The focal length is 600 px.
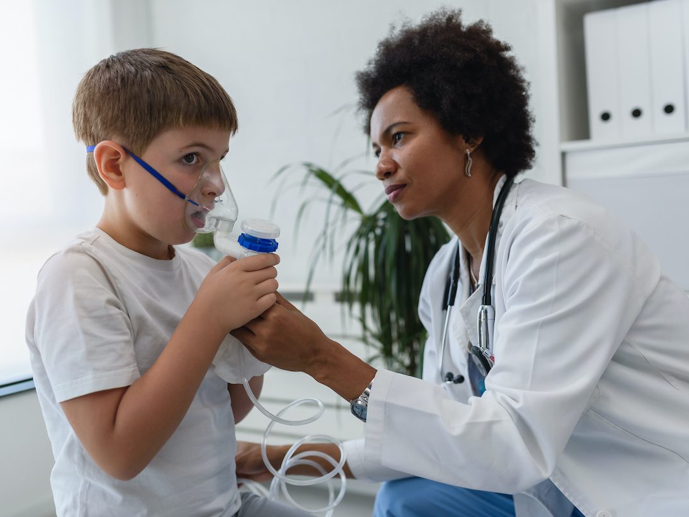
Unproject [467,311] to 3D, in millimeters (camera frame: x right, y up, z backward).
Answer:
(285, -123, -1392)

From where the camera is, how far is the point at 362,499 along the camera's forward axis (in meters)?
2.06

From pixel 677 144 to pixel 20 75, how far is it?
250 centimetres

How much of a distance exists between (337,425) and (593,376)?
151 cm

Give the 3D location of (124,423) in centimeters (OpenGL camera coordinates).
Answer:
(-31, -23, -84)

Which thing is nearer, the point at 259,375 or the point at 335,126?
the point at 259,375

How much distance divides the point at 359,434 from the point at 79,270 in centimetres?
161

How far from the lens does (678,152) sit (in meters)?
1.77

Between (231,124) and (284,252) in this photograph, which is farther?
(284,252)

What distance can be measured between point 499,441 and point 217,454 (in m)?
0.48

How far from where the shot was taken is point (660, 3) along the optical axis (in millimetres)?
1790

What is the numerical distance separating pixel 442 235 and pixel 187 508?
131 centimetres

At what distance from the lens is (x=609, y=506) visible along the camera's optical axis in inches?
42.4

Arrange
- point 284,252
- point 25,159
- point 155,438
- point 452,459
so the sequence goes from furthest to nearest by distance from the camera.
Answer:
point 284,252
point 25,159
point 452,459
point 155,438

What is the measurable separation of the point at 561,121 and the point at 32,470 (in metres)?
2.20

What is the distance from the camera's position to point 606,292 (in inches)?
42.0

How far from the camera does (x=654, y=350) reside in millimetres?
1130

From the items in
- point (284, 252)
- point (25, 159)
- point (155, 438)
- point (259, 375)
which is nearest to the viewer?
point (155, 438)

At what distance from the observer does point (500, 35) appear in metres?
2.47

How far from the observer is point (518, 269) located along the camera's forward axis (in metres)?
1.13

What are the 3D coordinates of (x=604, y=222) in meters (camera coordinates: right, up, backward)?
(0.49, 0.07, -1.13)

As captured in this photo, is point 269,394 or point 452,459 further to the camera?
point 269,394

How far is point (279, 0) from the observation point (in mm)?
2995
